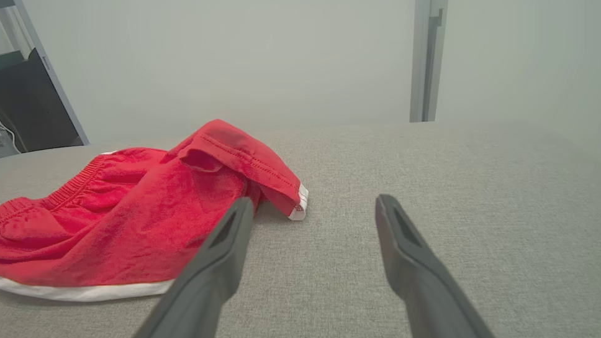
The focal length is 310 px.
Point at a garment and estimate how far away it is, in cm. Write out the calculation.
Position in the image: (99, 242)
Edges: (2, 289), (273, 152)
Apparent span = √((273 − 2)² + (289 − 152)²) = 304 px
True span ≈ 23.8 cm
Distance from the camera = focal length × true span / apparent span = 310 × 23.8 / 304 = 24.3 cm
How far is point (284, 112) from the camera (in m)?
0.820
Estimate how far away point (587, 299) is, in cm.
20.4
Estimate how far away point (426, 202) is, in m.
0.301
